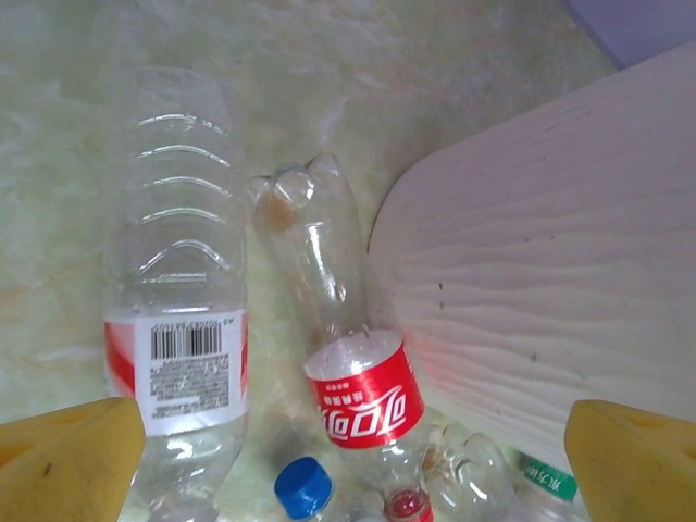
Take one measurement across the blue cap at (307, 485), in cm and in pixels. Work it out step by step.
Actual span ≈ 2.8 cm
Opposite edges: (280, 502), (326, 474)
Apparent span = √((326 − 280)² + (502 − 474)²) = 54 px
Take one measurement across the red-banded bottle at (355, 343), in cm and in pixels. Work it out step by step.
Actual span ≈ 6.4 cm
Opposite edges: (304, 361), (397, 329)
Apparent span = √((397 − 304)² + (361 − 329)²) = 98 px
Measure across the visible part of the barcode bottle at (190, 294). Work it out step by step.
Actual span ≈ 5.8 cm
Opposite edges: (107, 294), (245, 294)
Apparent span = 245 − 107 = 138 px
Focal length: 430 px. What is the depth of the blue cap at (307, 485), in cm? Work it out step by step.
Depth = focal length × actual span / apparent span = 430 × 2.8 / 54 = 22.3 cm
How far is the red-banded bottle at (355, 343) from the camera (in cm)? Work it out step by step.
Depth = focal length × actual span / apparent span = 430 × 6.4 / 98 = 28.1 cm
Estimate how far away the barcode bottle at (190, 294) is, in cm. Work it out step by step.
Depth = focal length × actual span / apparent span = 430 × 5.8 / 138 = 18.1 cm
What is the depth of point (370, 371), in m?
0.23
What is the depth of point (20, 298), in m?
0.20
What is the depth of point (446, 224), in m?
0.24
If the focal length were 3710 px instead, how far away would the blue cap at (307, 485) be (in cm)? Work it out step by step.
Depth = focal length × actual span / apparent span = 3710 × 2.8 / 54 = 192.4 cm
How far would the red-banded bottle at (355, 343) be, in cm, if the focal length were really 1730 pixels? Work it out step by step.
Depth = focal length × actual span / apparent span = 1730 × 6.4 / 98 = 113.0 cm
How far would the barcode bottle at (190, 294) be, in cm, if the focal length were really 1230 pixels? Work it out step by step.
Depth = focal length × actual span / apparent span = 1230 × 5.8 / 138 = 51.7 cm
